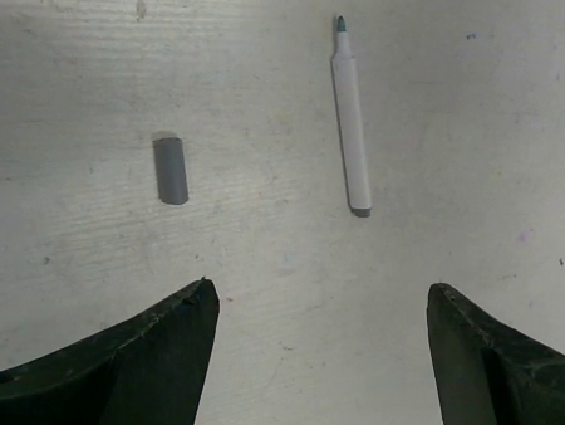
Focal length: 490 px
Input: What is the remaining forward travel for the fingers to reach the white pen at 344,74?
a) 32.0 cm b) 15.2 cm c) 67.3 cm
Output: b)
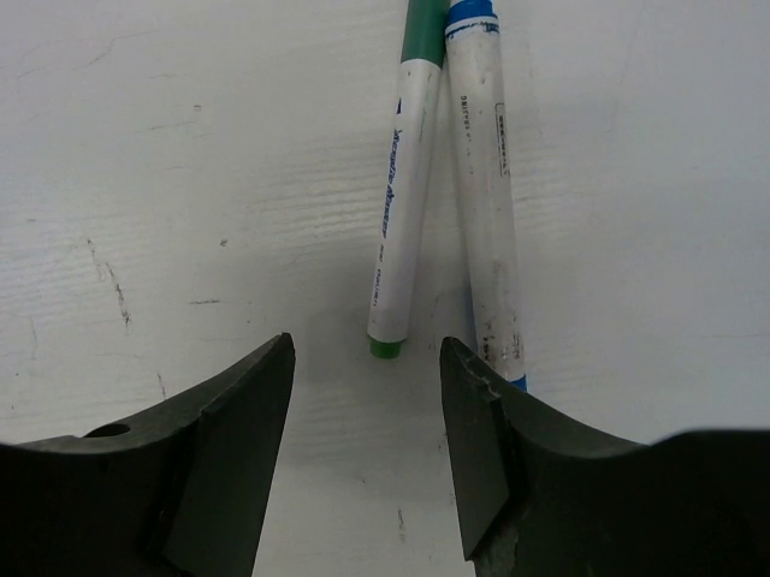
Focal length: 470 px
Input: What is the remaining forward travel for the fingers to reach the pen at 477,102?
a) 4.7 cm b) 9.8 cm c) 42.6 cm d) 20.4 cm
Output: a)
